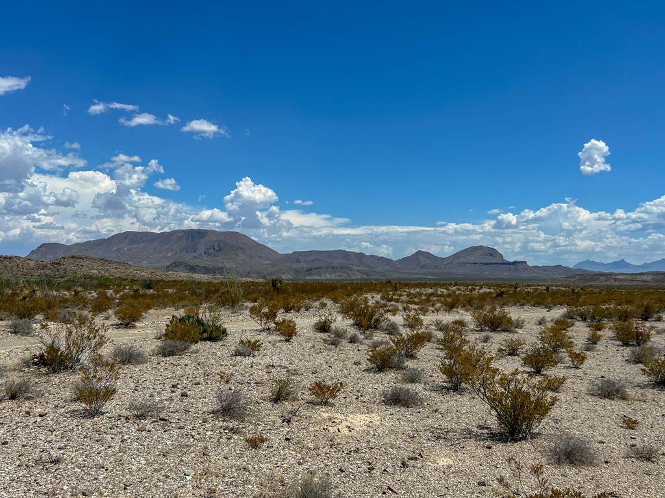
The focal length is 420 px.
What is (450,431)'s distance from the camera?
7.79 metres

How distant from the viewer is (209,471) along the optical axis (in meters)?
5.79

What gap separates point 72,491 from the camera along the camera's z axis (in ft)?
16.9

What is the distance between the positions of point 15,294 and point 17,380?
20.1m

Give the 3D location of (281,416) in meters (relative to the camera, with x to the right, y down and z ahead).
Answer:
(-0.98, 3.22, 8.00)

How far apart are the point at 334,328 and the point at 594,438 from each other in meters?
11.7

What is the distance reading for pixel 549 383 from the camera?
8.05 m

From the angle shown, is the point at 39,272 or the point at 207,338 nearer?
the point at 207,338

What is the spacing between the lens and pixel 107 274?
6359cm

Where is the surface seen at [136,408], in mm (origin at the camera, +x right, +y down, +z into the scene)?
(-3606, 2927, 7656)

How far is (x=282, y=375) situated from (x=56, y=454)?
541 centimetres

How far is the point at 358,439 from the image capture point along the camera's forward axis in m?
7.15

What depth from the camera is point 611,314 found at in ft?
82.7

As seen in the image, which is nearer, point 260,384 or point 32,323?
point 260,384

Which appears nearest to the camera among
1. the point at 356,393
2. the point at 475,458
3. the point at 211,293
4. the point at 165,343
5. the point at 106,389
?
the point at 475,458

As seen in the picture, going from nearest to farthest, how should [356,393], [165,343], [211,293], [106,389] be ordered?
1. [106,389]
2. [356,393]
3. [165,343]
4. [211,293]

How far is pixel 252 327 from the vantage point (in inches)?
746

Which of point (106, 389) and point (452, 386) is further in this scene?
point (452, 386)

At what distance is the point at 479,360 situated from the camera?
1018 centimetres

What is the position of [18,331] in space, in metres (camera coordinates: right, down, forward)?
(-11.72, 3.09, 15.57)

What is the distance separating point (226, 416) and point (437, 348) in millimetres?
9715

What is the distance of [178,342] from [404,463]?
29.1ft

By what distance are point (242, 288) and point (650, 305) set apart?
28444 millimetres
